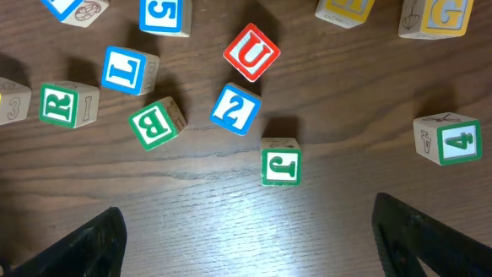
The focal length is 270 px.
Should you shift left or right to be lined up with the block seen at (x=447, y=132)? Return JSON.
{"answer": "right"}
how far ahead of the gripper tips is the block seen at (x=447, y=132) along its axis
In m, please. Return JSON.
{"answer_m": 0.11}
